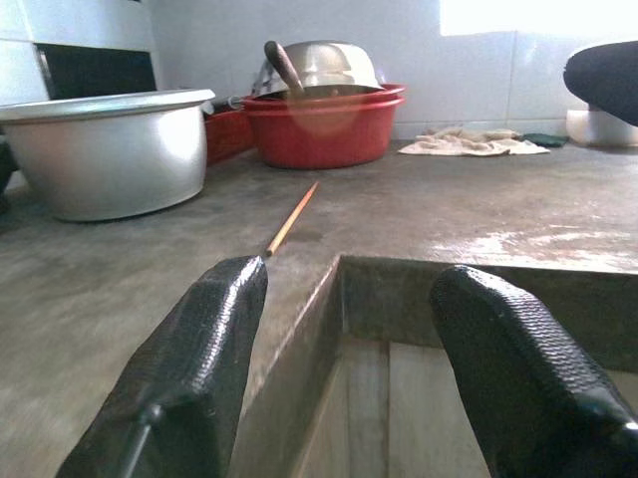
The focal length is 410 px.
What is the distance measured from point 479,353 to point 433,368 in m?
0.30

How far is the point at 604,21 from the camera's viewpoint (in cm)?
68.2

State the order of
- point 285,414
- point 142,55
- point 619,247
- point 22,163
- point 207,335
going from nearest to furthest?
point 207,335
point 285,414
point 619,247
point 22,163
point 142,55

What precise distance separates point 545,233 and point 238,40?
0.76 metres

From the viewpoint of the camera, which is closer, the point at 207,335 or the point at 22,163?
the point at 207,335

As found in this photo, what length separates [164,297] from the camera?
0.886ft

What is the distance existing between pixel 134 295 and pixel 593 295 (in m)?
0.31

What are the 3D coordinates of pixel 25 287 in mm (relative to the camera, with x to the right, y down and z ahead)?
(-219, 35, 298)

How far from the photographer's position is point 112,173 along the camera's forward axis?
40.7 centimetres

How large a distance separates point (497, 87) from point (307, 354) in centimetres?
70.3

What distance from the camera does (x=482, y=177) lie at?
1.689 ft

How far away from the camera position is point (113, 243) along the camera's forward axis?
37.4cm

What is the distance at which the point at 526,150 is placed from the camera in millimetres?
644

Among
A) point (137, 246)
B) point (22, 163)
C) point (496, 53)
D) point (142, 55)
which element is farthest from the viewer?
point (142, 55)

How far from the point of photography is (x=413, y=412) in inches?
15.45

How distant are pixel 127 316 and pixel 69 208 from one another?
9.42 inches

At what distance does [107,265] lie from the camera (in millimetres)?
327

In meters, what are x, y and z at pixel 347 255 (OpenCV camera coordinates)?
(0.020, 0.013, 0.319)

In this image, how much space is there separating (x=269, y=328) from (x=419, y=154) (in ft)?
1.73

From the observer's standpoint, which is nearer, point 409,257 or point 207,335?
point 207,335

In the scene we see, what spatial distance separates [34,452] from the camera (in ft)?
0.52

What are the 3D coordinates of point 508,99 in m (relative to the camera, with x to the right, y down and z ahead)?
(0.351, -0.264, 0.756)

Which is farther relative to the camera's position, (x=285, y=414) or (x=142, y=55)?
(x=142, y=55)
